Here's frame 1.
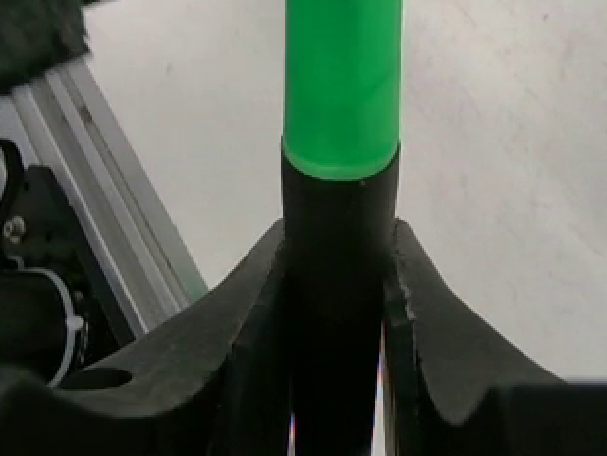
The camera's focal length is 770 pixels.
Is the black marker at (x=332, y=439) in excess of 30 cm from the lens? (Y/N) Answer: N
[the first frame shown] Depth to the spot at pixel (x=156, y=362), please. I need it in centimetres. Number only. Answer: 8.5
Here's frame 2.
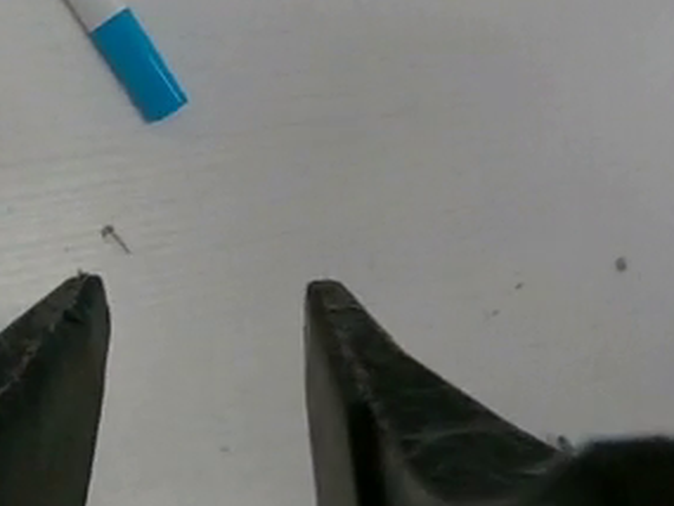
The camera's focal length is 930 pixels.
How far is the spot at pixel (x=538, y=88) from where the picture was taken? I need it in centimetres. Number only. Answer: 34.9
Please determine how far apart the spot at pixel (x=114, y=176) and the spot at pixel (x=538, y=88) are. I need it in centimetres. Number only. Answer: 17.4
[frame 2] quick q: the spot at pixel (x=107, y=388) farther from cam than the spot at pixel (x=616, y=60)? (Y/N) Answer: N
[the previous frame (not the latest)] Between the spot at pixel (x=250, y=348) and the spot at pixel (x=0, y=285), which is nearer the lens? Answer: spot at pixel (x=250, y=348)
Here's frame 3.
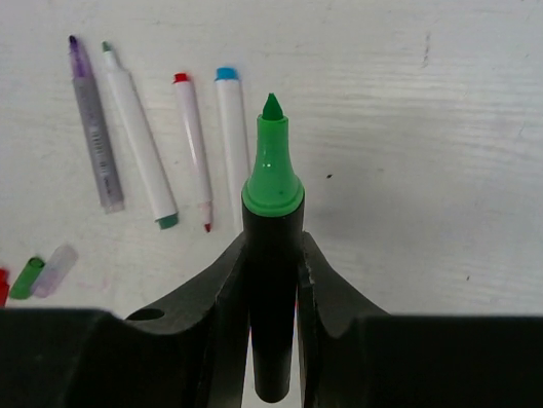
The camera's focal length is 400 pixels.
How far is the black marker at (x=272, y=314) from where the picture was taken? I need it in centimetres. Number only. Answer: 12.1
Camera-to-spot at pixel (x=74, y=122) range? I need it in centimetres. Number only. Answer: 25.4
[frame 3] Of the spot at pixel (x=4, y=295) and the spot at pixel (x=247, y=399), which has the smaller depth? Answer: spot at pixel (x=247, y=399)
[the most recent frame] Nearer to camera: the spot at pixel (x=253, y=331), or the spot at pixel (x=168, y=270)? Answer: spot at pixel (x=253, y=331)
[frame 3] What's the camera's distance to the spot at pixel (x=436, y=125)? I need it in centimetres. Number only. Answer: 18.9
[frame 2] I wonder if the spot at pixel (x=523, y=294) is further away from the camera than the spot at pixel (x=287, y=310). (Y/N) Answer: Y
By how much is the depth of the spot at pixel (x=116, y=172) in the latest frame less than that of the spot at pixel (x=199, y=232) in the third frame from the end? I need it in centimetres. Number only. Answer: 14.2
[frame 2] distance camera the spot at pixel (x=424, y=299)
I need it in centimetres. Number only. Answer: 30.8
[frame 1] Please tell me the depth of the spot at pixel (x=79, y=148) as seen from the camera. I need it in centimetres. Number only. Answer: 46.3
